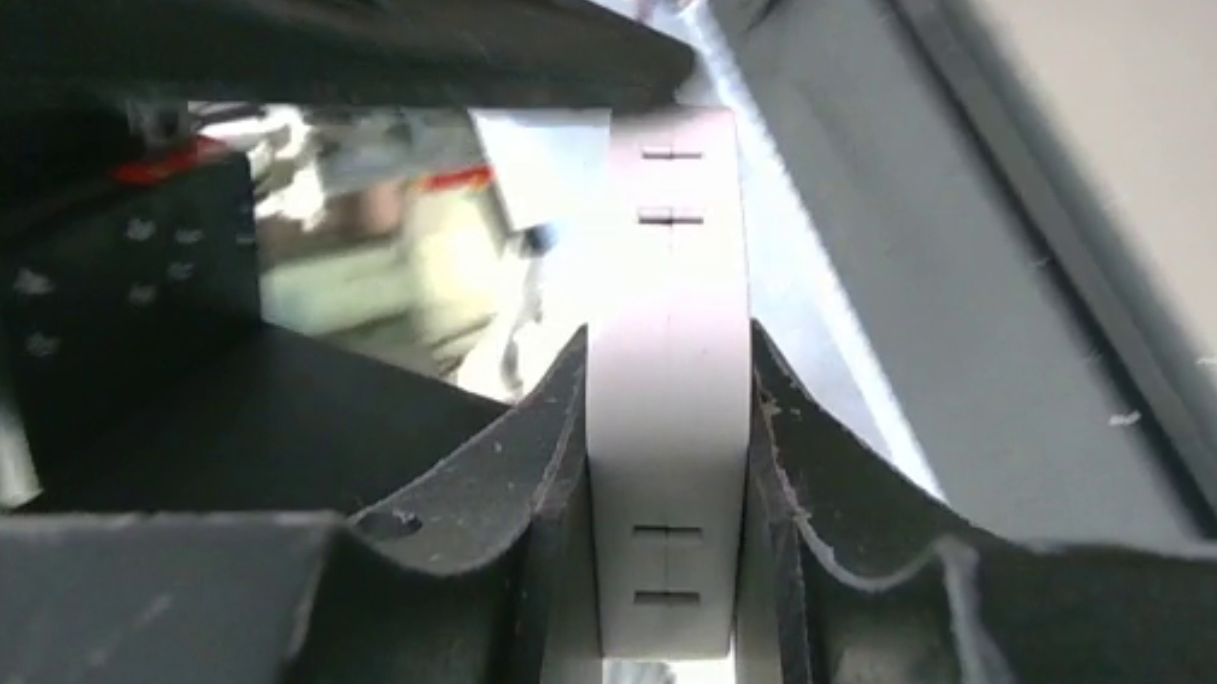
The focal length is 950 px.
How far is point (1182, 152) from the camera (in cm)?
26.9
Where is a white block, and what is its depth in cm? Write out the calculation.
Position in the image: (673, 249)
Opposite edges: (668, 111), (668, 658)
Size in the image = 658 - 111 = 547 px
Physical size ~ 6.5 cm
Depth = focal length * physical size / size in the image = 950 * 6.5 / 547 = 11.3 cm
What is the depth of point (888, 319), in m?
0.41
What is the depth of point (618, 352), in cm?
9.8
